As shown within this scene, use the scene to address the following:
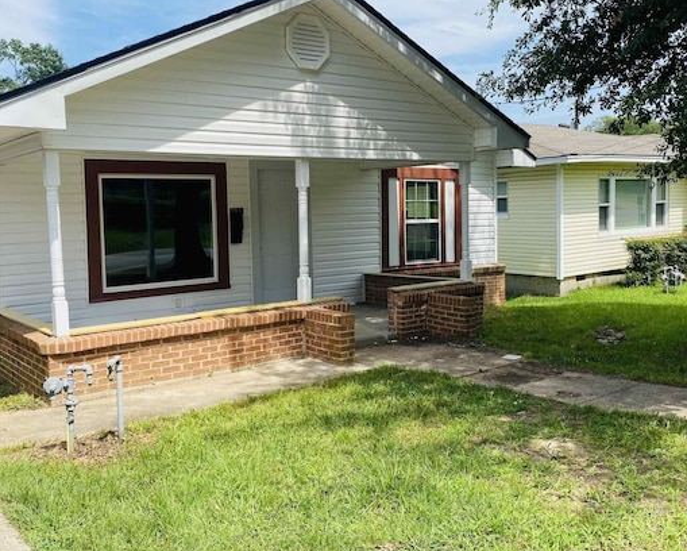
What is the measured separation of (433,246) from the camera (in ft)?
44.1

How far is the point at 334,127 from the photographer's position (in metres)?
8.56

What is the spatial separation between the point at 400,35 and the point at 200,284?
4535 millimetres

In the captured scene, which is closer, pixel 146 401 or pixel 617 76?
pixel 146 401

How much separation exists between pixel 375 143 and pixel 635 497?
236 inches

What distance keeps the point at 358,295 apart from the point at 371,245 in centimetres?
96

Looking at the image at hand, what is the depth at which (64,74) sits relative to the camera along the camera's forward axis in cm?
626

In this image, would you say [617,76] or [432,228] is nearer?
[617,76]

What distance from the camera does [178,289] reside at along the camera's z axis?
972 cm

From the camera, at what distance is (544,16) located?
7.89 m

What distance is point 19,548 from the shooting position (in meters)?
3.55

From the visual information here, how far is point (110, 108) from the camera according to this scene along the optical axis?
6.77m

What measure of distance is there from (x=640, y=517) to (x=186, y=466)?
2870mm

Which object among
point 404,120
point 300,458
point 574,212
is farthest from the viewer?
point 574,212

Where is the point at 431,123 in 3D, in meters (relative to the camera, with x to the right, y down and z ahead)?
(1.28, -2.21, 9.71)

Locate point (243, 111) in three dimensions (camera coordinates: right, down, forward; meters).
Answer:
(-1.15, -1.89, 7.69)

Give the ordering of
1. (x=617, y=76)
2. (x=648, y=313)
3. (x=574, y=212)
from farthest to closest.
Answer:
(x=574, y=212) > (x=648, y=313) > (x=617, y=76)

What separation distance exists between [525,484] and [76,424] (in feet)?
12.4

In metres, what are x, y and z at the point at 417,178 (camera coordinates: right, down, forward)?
(1.44, -1.87, 12.95)

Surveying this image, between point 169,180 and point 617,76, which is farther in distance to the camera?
point 169,180

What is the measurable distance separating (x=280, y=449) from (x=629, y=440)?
2588mm

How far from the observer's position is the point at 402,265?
12858 millimetres

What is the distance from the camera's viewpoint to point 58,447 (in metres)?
5.20
